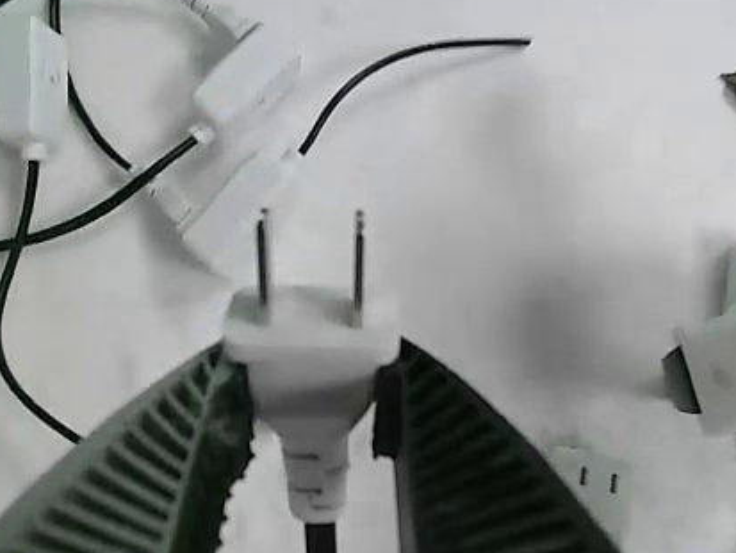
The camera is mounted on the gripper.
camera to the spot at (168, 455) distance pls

around 9.8 centimetres

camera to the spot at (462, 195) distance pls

around 34.9 centimetres

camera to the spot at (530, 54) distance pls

around 36.1 centimetres

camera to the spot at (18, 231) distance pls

around 31.2 centimetres

